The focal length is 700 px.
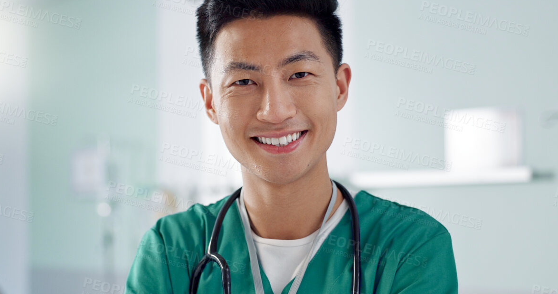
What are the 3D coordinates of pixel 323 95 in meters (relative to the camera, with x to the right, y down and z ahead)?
(0.07, -0.09, 1.18)

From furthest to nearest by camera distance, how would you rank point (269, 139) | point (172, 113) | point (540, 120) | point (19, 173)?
1. point (19, 173)
2. point (172, 113)
3. point (540, 120)
4. point (269, 139)

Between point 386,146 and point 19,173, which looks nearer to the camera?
point 386,146

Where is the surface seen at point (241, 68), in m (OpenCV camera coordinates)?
(-0.06, -0.13, 1.16)

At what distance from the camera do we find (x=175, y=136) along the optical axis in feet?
14.1

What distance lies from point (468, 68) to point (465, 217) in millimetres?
607

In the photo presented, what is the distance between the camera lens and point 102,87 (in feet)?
15.6

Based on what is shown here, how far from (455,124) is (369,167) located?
47 cm

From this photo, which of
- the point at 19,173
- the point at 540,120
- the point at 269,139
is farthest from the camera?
the point at 19,173

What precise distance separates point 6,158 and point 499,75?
3.73 m

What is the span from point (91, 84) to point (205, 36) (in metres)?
3.76

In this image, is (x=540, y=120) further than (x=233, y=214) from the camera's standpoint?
Yes

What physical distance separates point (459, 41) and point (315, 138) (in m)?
1.95

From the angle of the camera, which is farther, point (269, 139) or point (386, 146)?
point (386, 146)

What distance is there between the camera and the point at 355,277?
1.16 m

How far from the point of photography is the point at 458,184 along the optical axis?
297 cm

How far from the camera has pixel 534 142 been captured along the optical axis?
2768 mm

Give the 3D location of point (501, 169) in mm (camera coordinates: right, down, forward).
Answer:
(864, 88, 2830)

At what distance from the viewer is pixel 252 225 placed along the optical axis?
1.27 metres

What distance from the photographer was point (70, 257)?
4858mm

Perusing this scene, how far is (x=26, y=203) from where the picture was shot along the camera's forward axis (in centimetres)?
516

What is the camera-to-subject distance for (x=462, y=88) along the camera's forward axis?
2.94 meters

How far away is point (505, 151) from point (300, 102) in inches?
73.9
